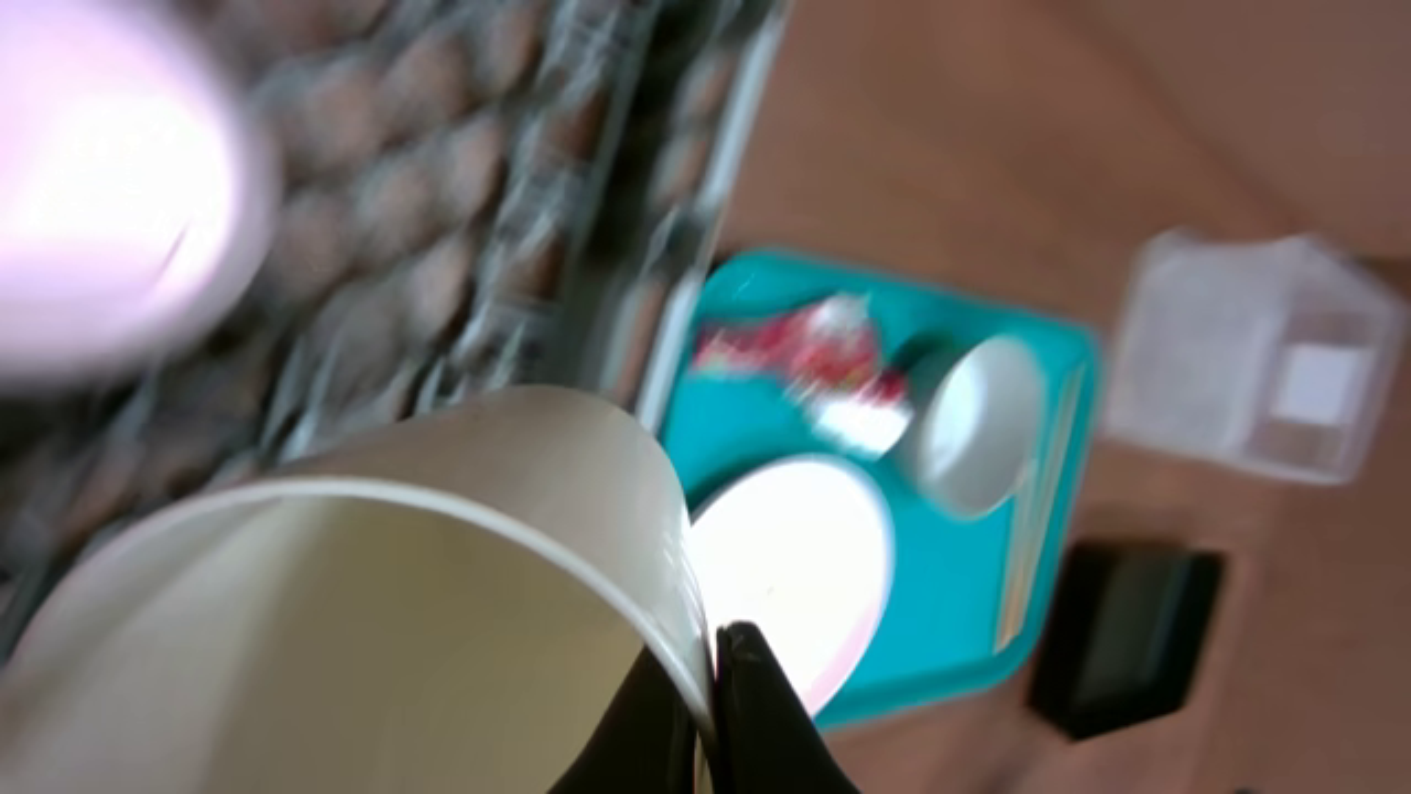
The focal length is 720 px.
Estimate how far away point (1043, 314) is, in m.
0.564
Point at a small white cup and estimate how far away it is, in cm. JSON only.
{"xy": [977, 395], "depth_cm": 50.8}
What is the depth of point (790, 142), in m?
0.399
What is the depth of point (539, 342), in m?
0.324
